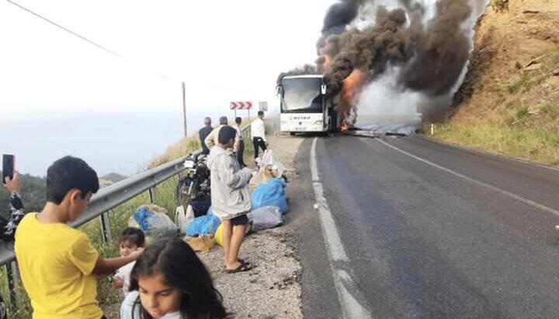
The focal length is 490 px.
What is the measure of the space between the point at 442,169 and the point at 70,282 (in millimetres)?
11692

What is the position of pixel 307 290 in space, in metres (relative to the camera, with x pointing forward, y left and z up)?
(4.84, -0.27, -1.30)

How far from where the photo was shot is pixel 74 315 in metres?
2.57

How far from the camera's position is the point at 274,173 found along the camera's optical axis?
1007 cm

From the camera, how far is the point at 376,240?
6.52m

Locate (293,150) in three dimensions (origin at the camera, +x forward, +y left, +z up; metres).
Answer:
(19.78, -0.55, 0.36)

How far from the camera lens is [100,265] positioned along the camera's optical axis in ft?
8.71

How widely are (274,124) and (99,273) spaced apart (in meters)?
35.7

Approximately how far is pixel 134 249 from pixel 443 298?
284 centimetres

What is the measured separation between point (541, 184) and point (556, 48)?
1669 cm

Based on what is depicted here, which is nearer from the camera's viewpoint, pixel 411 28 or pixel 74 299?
pixel 74 299

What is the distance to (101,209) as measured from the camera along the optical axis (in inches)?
217

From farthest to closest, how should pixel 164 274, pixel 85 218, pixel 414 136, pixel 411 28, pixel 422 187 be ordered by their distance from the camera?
pixel 411 28, pixel 414 136, pixel 422 187, pixel 85 218, pixel 164 274

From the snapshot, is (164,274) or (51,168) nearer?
(164,274)

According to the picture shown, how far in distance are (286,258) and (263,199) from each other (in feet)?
7.98

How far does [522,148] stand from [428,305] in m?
13.8

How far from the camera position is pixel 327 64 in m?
32.6

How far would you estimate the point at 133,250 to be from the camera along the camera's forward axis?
3707 mm

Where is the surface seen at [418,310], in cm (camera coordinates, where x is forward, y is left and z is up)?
(433, -123, -134)

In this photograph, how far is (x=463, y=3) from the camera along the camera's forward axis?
3228cm

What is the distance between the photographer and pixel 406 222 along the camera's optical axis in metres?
7.43

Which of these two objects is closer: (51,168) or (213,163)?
(51,168)

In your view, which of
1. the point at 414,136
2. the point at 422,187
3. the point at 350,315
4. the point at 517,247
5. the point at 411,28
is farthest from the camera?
the point at 411,28
